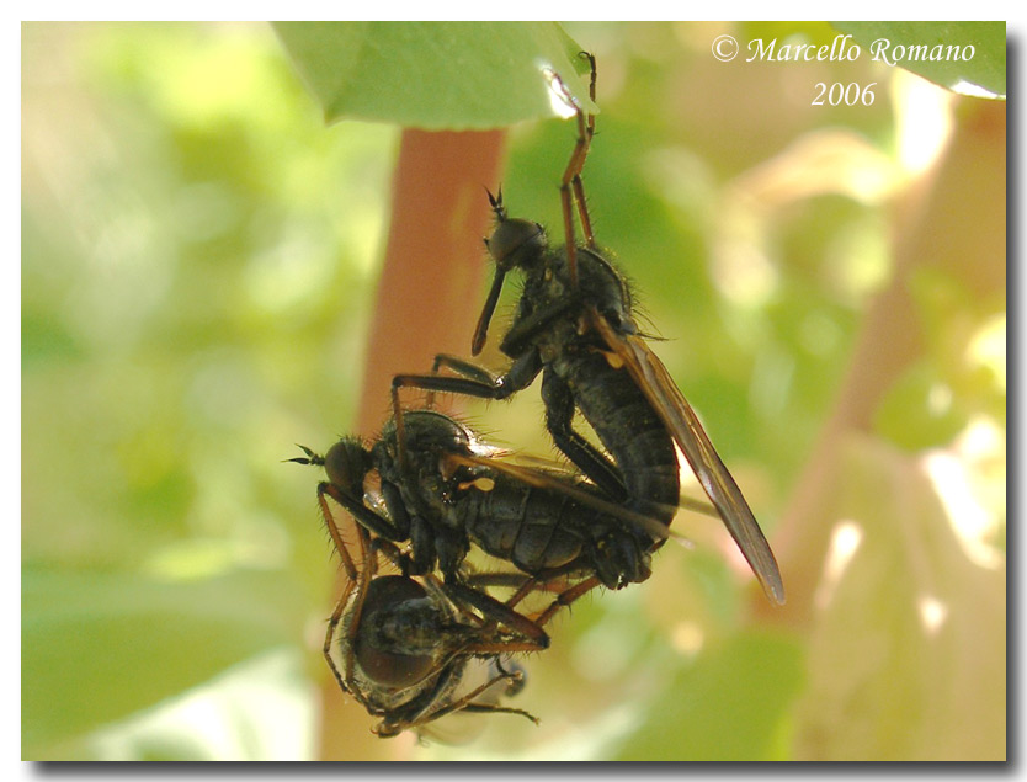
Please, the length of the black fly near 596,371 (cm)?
Around 1.5 cm.
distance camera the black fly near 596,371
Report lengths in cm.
Around 5.3 cm.
